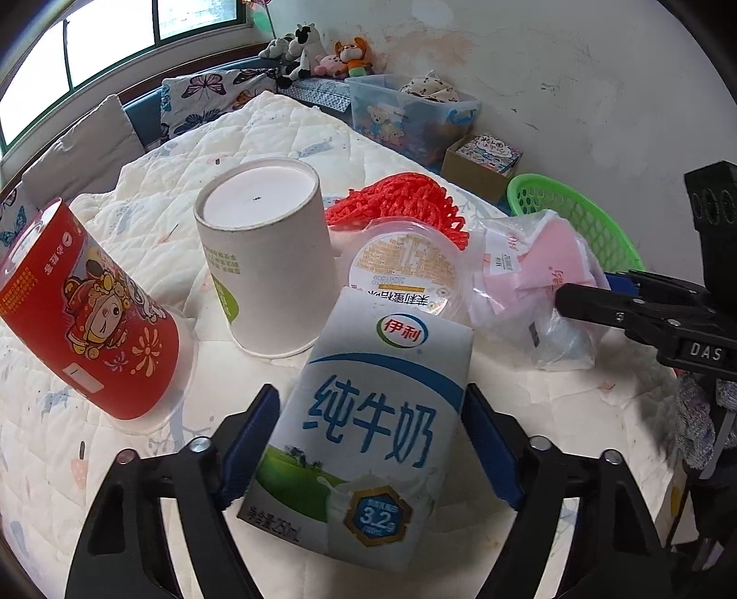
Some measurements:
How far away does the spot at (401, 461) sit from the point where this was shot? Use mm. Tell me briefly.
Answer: I'd estimate 87 mm.
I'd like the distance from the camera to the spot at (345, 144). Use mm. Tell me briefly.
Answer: The depth is 286 mm.
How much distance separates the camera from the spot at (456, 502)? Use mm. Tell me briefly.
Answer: About 113 mm from the camera.
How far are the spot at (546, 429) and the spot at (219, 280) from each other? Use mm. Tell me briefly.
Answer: That's roughly 188 mm.
